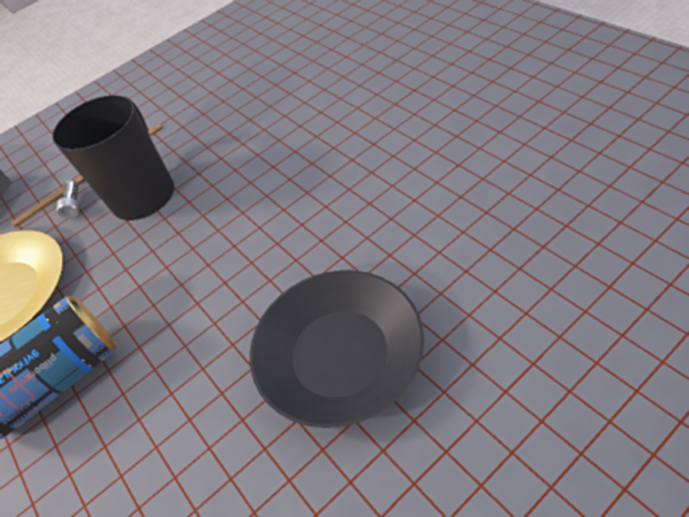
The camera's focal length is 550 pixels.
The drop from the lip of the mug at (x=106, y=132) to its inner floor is 10.8 centimetres.
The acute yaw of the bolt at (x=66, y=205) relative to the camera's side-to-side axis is 77°.
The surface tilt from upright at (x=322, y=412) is 56°.
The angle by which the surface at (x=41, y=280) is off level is 21°.
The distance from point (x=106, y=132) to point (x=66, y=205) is 9.8 centimetres.
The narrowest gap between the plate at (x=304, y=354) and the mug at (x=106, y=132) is 22.6 centimetres.
